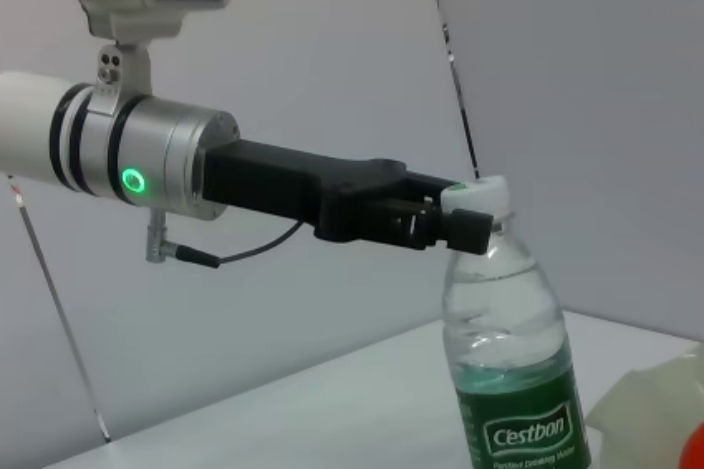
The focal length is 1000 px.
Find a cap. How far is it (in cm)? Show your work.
Location: (484, 196)
Edge pixels: (441, 203), (508, 196)
Apparent size = sqrt((508 - 441)**2 + (203 - 196)**2) = 67 px
Real size ~ 3.2 cm
Depth = focal length * real size / apparent size = 1000 * 3.2 / 67 = 47.8 cm
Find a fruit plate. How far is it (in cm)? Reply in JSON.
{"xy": [655, 408], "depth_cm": 54.9}
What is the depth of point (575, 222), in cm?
84.4
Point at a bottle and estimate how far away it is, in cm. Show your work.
Location: (504, 320)
Edge pixels: (454, 380), (570, 355)
Apparent size = sqrt((570 - 454)**2 + (380 - 355)**2) = 119 px
Real size ~ 5.7 cm
Depth = focal length * real size / apparent size = 1000 * 5.7 / 119 = 47.9 cm
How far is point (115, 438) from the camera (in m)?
0.903
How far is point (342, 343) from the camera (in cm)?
95.7
